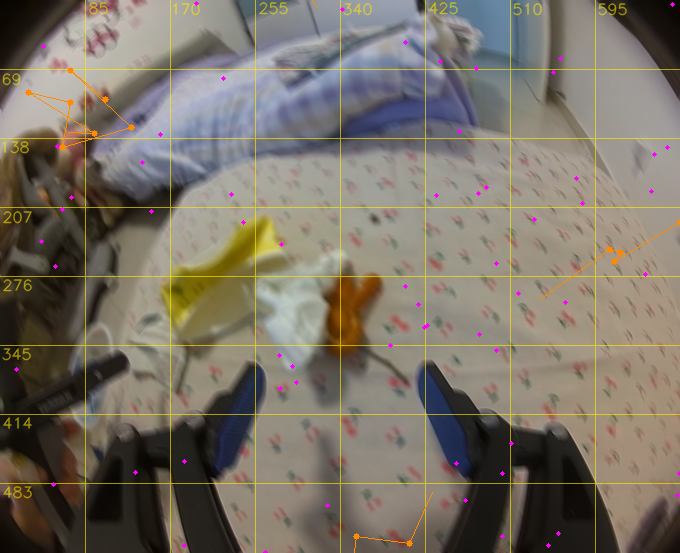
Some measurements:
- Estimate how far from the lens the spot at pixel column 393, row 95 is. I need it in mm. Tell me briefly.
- Close to 238 mm.
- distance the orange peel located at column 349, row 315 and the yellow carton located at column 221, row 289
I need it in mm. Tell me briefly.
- It's about 113 mm.
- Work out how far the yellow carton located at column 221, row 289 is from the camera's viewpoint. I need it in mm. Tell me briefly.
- It's 209 mm away.
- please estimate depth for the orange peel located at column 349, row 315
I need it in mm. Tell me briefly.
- Somewhere near 184 mm.
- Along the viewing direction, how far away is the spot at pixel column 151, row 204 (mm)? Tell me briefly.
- Its depth is about 1111 mm.
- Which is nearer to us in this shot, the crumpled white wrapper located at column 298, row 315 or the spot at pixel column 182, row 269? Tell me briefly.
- Should be the crumpled white wrapper located at column 298, row 315.
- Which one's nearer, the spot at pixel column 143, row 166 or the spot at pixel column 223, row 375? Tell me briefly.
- It looks like the spot at pixel column 223, row 375 is nearer.
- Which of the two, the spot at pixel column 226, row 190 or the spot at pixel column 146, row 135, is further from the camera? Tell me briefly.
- My answer is the spot at pixel column 146, row 135.
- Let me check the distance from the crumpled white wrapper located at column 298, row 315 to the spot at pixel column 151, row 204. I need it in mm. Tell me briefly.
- Best guess: 1513 mm.
